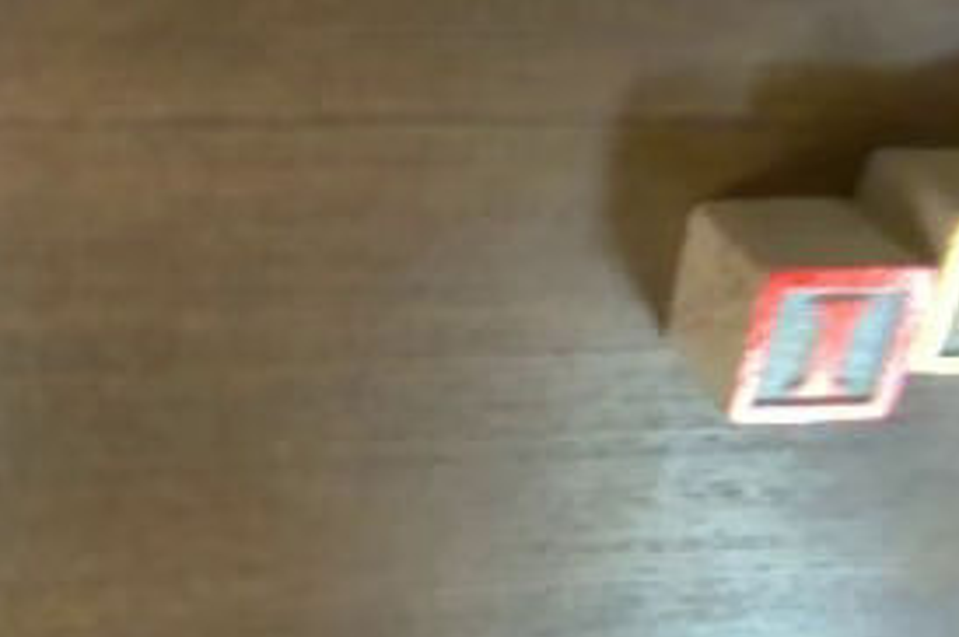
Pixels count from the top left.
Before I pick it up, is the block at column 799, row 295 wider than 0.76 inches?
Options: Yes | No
Yes
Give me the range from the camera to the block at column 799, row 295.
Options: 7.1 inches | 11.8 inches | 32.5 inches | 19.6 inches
7.1 inches
